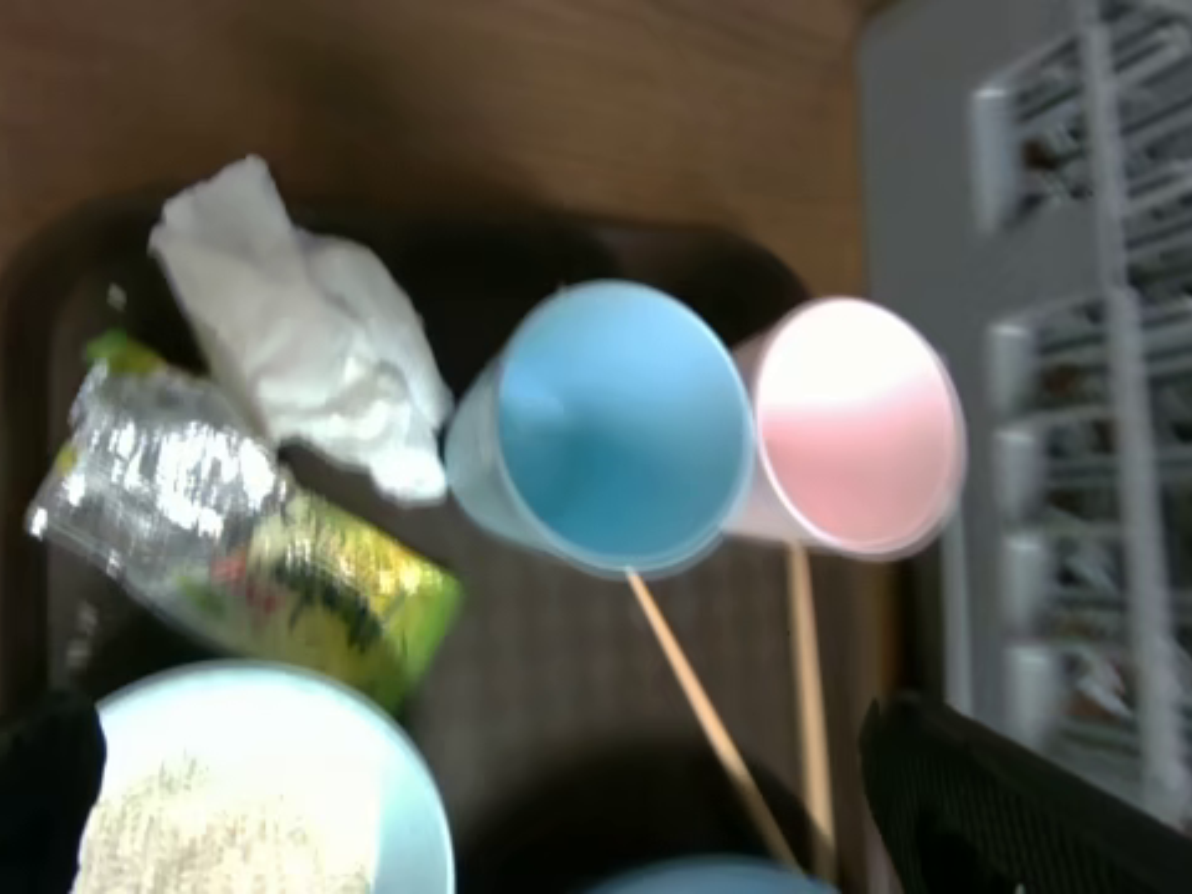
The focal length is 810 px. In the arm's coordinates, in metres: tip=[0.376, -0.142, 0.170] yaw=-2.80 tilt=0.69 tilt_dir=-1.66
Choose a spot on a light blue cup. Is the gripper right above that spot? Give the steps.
Light blue cup: at (602, 435)
Where the gripper would land: (307, 637)
Error right in the picture ≈ 0.091 m
Error up in the picture ≈ 0.066 m
Picture right, in the arm's axes = (cos(yaw), sin(yaw)) = (cos(-2.80), sin(-2.80)) = (-0.942, -0.335)
Picture up, in the arm's axes = (-sin(yaw), cos(yaw)) = (0.335, -0.942)
Move = error right * picture right + error up * picture up = 0.091 * (-0.942, -0.335) + 0.066 * (0.335, -0.942) = (-0.064, -0.093) m
New position = tip + move = (0.376, -0.142) + (-0.064, -0.093) = (0.312, -0.235) m
Distance to move = sqrt((-0.064)^2 + (-0.093)^2) = 0.113 m
Lined up (within 0.02 m)? 0.113 >= 0.02, so no
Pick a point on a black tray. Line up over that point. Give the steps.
Black tray: at (547, 718)
Where the gripper would land: (307, 637)
Error right in the picture ≈ 0.083 m
Error up in the picture ≈ -0.029 m
Picture right, in the arm's axes = (cos(yaw), sin(yaw)) = (cos(-2.80), sin(-2.80)) = (-0.942, -0.335)
Picture up, in the arm's axes = (-sin(yaw), cos(yaw)) = (0.335, -0.942)
Move = error right * picture right + error up * picture up = 0.083 * (-0.942, -0.335) + (-0.029) * (0.335, -0.942) = (-0.088, 0.000) m
New position = tip + move = (0.376, -0.142) + (-0.088, 0.000) = (0.288, -0.142) m
Distance to move = sqrt((-0.088)^2 + 0.000^2) = 0.088 m
Lined up to begin with (within 0.02 m)? 0.088 >= 0.02, so no
